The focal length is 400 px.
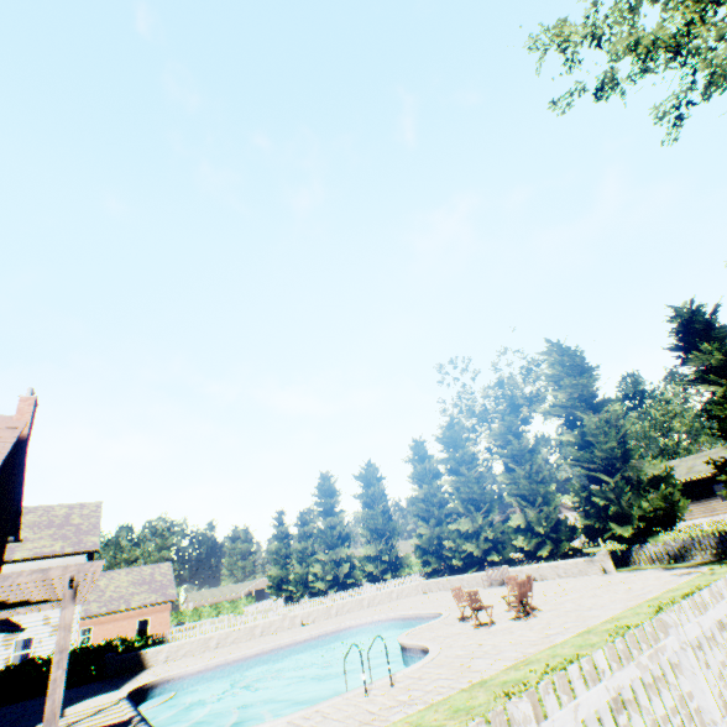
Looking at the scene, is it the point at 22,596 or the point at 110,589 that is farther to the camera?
the point at 110,589

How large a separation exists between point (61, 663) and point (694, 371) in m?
26.0

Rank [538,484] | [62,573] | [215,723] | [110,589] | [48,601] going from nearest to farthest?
[62,573]
[48,601]
[215,723]
[538,484]
[110,589]

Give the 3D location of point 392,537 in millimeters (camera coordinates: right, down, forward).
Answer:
(2841, 16367, 37194)

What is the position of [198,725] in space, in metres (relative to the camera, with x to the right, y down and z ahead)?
(-6.08, 13.44, 14.90)

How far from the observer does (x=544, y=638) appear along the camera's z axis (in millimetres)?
9977

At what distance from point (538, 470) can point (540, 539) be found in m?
4.43

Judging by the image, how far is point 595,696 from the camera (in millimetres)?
3253

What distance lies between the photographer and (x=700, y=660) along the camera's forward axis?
4269 millimetres

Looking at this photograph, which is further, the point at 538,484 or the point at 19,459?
the point at 538,484

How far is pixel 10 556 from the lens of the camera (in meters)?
25.9

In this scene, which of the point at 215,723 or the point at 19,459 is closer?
the point at 215,723

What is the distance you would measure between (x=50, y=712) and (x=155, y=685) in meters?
15.0

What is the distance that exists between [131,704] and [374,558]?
1029 inches

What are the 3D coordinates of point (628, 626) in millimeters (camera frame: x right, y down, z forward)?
(6514, 6435, 9517)

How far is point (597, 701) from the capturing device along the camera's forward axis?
3243mm

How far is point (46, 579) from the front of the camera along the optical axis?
18.2 ft

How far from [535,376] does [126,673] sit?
136 ft

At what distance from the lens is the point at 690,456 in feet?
130

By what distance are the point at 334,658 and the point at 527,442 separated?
17.9 meters

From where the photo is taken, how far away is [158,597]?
44.9 m

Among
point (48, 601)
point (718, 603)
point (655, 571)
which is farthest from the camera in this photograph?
point (655, 571)

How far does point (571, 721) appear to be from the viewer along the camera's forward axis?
9.93ft
